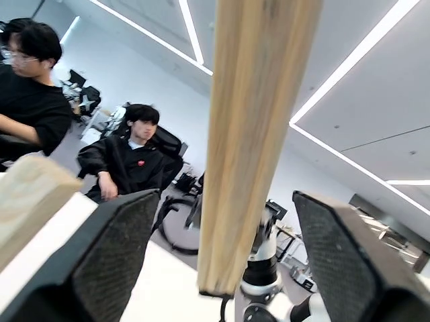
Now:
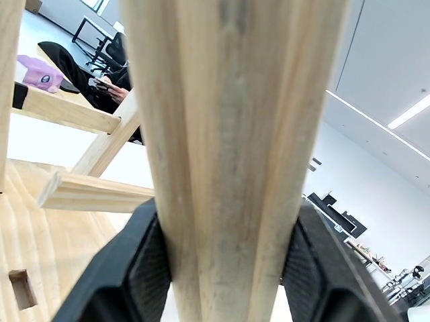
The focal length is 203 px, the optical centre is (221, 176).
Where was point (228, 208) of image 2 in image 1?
moved
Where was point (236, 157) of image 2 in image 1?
moved
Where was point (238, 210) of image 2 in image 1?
moved
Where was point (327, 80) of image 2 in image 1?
moved
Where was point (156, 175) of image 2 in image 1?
moved
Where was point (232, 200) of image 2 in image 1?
moved
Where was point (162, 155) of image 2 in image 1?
moved
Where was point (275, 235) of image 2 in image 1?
moved
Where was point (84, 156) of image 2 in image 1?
out of view
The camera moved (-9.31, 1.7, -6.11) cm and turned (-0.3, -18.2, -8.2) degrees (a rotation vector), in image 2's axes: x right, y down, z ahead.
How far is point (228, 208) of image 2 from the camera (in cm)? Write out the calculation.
In image 1: it moved, so can't triangulate
Estimated depth ≈ 6.1 cm
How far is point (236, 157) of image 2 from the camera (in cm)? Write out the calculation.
In image 1: it moved, so can't triangulate
Estimated depth ≈ 5.6 cm
